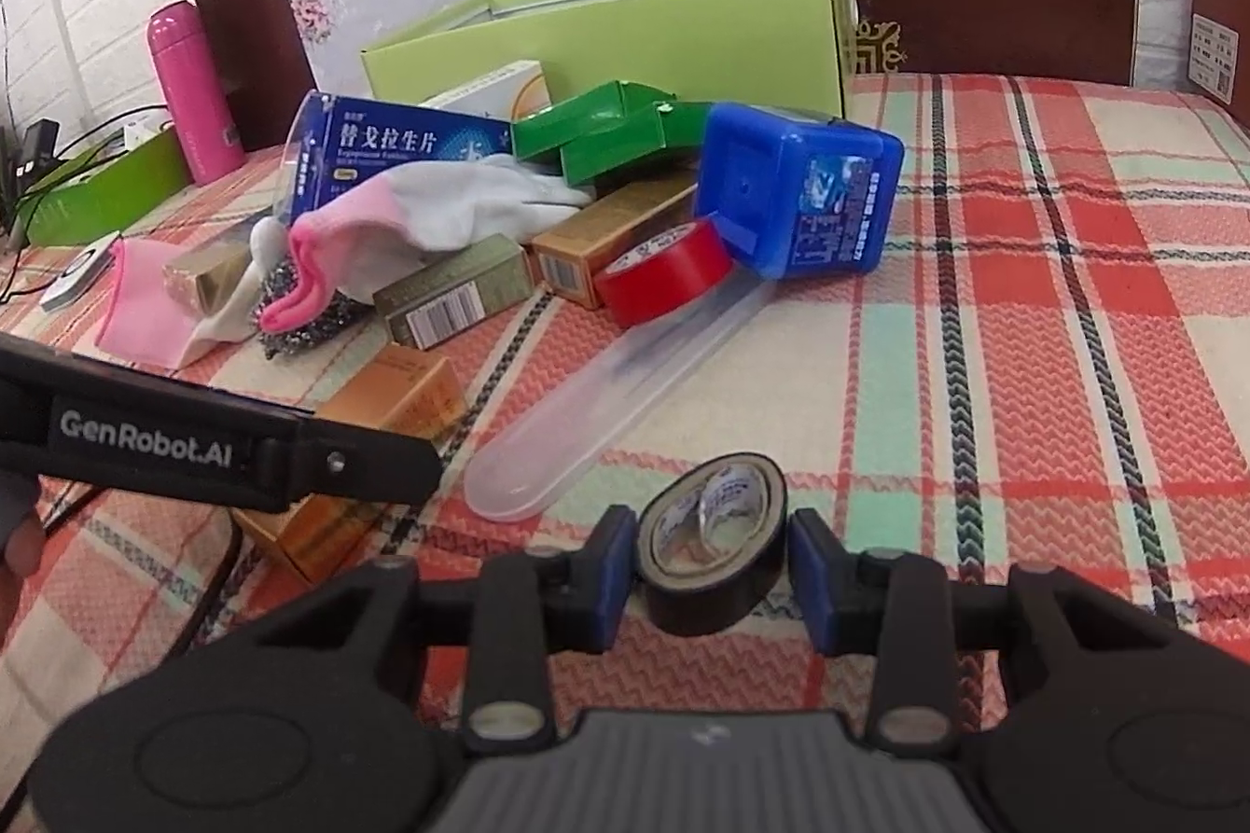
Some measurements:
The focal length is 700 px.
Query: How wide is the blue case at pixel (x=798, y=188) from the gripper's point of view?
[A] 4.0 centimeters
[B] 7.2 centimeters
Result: B
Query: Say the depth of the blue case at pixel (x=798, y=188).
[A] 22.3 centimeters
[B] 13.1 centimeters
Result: A
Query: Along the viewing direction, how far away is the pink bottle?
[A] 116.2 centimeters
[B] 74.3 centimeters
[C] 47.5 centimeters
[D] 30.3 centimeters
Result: C
